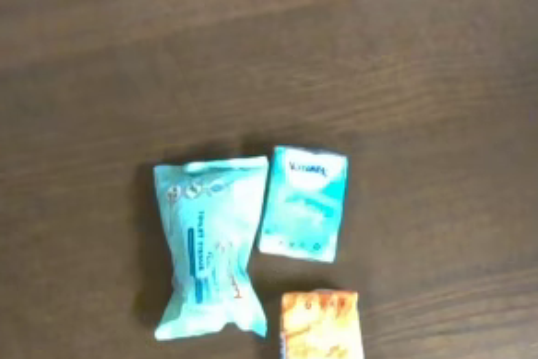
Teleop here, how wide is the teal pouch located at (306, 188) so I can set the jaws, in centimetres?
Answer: About 5.2 cm
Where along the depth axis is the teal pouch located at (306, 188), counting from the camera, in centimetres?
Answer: About 41.1 cm
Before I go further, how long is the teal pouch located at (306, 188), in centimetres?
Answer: About 7.3 cm
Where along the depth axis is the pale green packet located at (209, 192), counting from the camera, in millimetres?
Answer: About 395 mm
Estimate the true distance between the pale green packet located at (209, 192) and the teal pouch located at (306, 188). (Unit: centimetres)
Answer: About 6.7 cm
